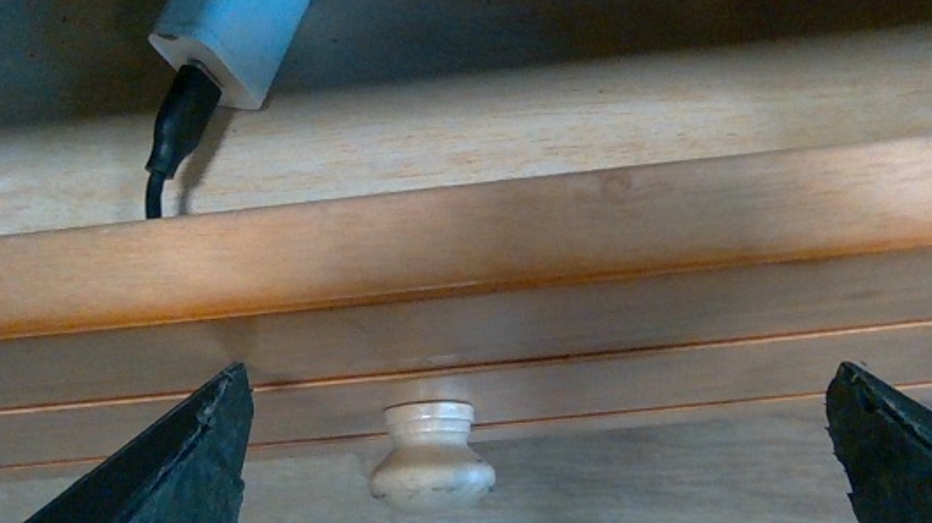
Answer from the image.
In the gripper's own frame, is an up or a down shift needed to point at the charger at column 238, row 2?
up
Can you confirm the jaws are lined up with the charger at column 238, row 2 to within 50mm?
no
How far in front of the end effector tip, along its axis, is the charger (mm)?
123mm
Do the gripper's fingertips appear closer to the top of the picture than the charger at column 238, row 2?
no
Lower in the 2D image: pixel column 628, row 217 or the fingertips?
the fingertips
